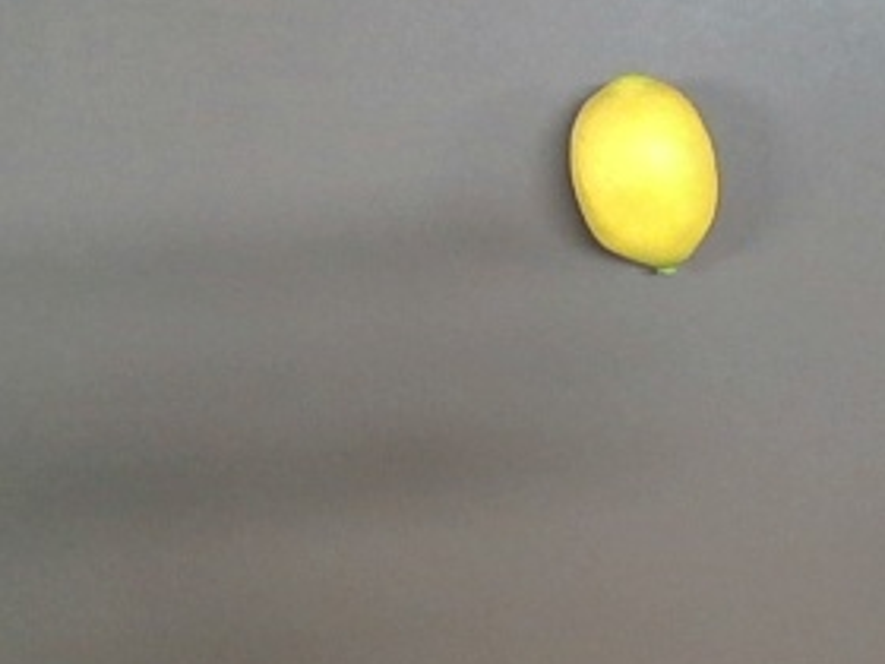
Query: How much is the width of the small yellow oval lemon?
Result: 2.5 inches or so.
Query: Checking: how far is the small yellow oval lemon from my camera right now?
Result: That's 20.1 inches.
